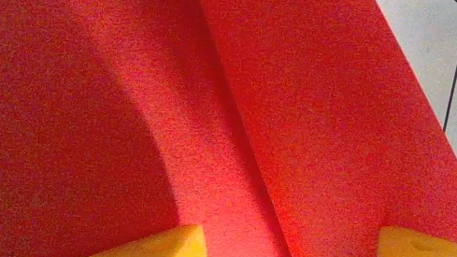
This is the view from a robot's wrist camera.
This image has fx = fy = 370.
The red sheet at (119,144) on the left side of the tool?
Yep
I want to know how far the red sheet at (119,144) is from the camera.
7.8 centimetres
